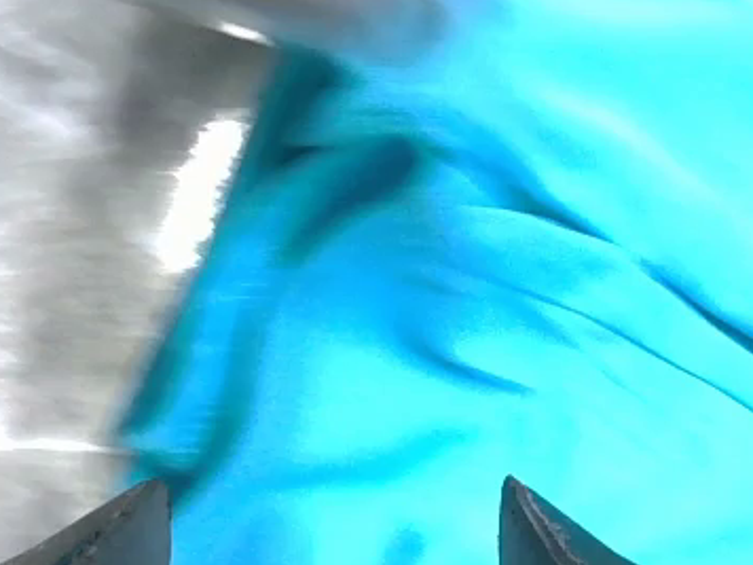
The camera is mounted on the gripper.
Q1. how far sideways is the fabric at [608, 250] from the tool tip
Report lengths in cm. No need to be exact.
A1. 7 cm to the right

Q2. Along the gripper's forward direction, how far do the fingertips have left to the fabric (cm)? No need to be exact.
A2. 10 cm

